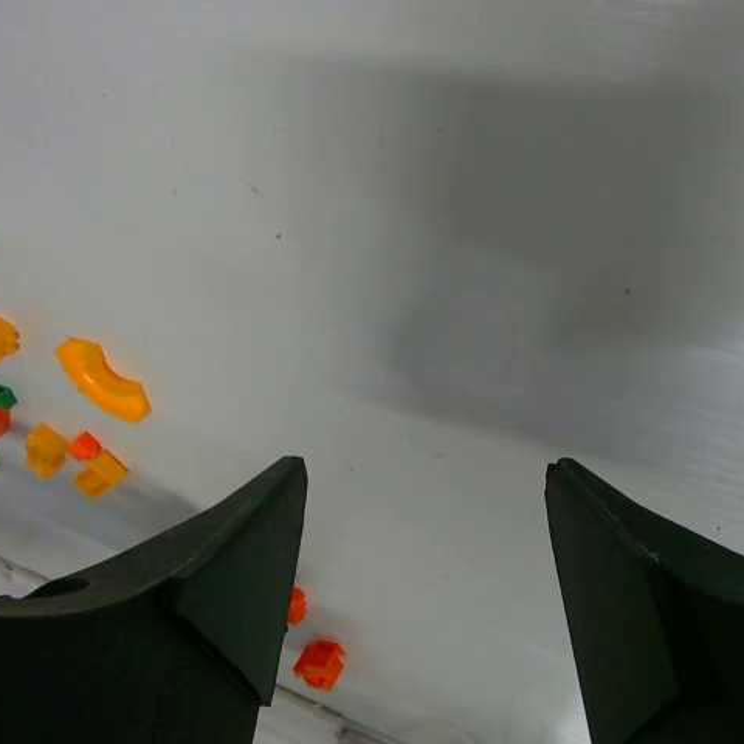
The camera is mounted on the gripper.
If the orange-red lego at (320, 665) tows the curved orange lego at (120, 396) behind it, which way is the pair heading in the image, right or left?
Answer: right
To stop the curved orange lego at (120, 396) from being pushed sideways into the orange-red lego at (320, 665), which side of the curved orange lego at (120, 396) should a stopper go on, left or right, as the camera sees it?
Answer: right
